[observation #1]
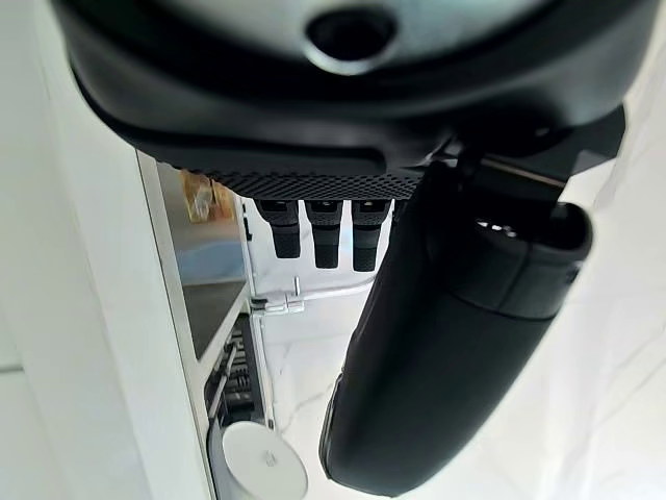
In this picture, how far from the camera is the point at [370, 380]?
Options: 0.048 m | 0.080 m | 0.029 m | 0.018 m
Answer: 0.080 m
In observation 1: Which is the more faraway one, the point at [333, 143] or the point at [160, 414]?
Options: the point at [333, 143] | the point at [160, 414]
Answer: the point at [160, 414]
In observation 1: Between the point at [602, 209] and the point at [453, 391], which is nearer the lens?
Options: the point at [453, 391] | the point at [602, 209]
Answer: the point at [453, 391]
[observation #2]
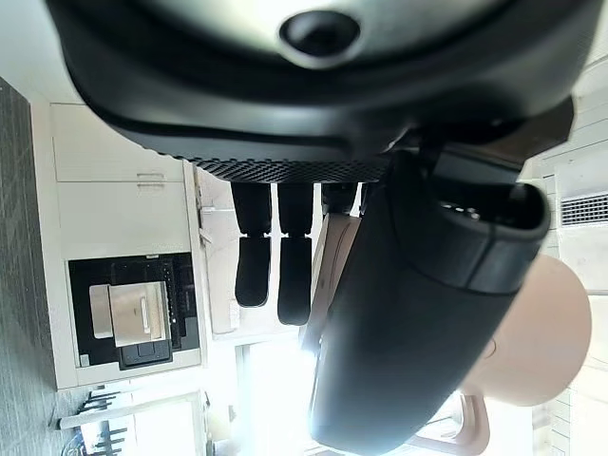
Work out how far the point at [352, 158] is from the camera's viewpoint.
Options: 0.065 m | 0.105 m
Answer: 0.065 m
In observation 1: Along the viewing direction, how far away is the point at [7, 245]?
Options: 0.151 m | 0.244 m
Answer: 0.151 m
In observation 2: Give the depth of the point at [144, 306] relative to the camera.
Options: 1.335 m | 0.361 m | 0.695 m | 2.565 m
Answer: 1.335 m
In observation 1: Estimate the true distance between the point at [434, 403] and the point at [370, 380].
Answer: 0.016 m
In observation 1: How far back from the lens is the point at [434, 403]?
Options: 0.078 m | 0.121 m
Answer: 0.078 m
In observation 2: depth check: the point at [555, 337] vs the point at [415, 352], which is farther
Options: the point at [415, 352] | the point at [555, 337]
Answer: the point at [555, 337]
